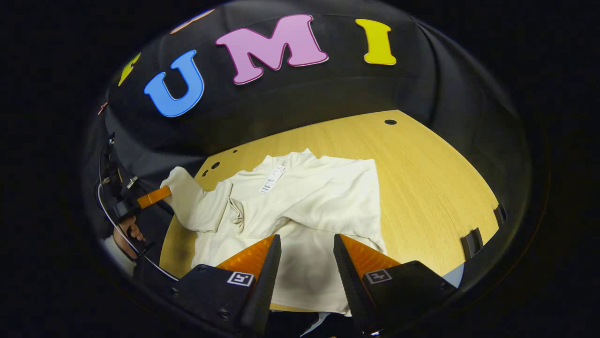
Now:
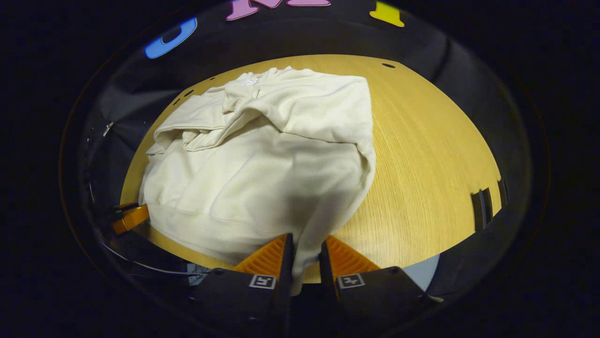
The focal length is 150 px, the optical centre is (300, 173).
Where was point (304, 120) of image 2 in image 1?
[331, 221]
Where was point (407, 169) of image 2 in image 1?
[404, 244]
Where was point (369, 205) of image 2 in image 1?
hidden
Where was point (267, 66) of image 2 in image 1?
[286, 142]
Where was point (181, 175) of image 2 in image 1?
hidden
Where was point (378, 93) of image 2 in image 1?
[385, 174]
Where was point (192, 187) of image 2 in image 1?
hidden
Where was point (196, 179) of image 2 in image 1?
hidden
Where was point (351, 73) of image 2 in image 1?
[361, 150]
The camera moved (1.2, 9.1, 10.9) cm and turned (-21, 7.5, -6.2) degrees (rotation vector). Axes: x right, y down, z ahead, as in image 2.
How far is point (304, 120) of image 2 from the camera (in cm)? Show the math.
Match in image 1: (331, 221)
Lens distortion: too large to triangulate
Depth by eye ≈ 20.6 cm
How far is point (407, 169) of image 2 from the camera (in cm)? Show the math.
Match in image 1: (404, 244)
Lens distortion: too large to triangulate
Depth by eye ≈ 16.4 cm
